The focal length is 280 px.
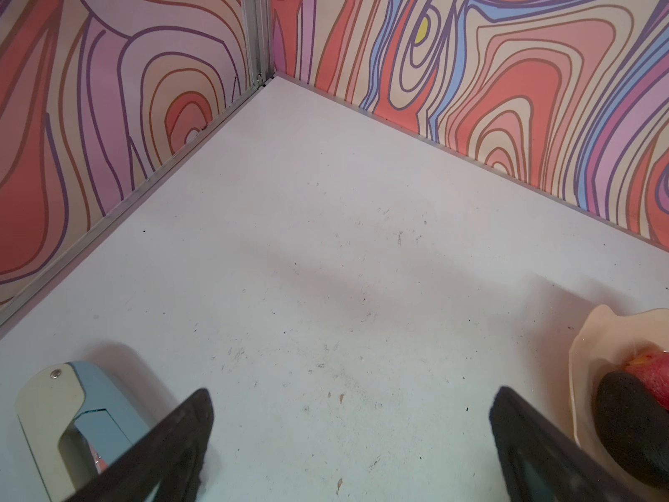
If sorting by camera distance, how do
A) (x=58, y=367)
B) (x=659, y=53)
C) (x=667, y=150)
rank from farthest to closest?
(x=667, y=150) > (x=659, y=53) > (x=58, y=367)

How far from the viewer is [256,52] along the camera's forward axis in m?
0.518

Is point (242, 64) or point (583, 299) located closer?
point (583, 299)

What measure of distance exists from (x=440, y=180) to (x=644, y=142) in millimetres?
298

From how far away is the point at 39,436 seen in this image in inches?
8.30

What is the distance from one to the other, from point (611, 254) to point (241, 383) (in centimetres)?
55.8

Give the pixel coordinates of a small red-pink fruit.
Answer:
(668, 387)

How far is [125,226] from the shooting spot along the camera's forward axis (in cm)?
33.7

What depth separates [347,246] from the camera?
36.4cm

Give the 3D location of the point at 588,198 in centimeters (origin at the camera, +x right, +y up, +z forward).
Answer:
(45.4, 8.8, 47.3)

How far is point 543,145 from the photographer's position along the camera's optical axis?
447 mm

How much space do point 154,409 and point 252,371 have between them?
8.4cm

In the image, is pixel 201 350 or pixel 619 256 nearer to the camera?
pixel 201 350

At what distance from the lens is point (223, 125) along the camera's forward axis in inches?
17.28

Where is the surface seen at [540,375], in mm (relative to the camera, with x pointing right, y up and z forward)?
(240, -135, 314)

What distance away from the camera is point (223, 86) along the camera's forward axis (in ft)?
1.622

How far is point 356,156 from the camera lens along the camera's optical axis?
446 millimetres

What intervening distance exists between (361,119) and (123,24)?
0.331 meters
